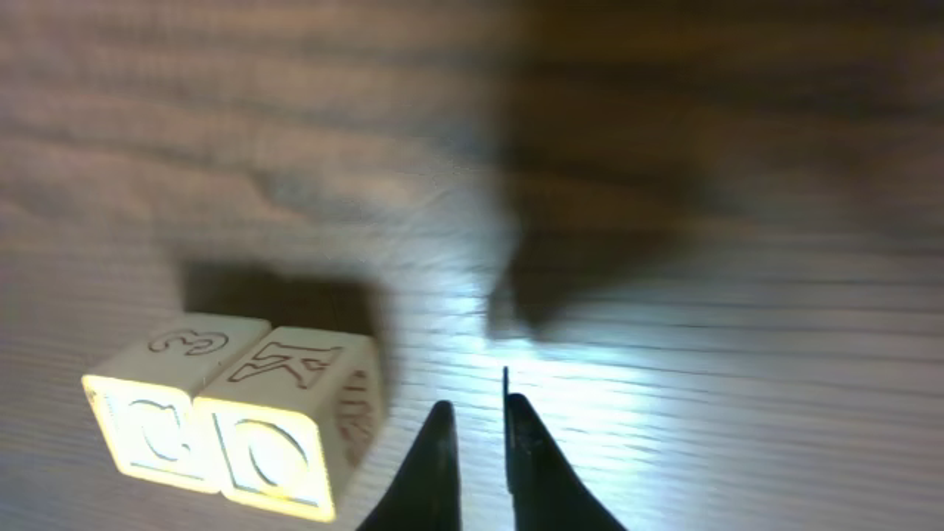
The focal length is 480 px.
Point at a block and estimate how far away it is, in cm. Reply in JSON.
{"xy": [142, 385], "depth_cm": 10.4}
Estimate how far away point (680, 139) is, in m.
0.09
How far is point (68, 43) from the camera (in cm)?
11.1
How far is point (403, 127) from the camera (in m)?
0.10
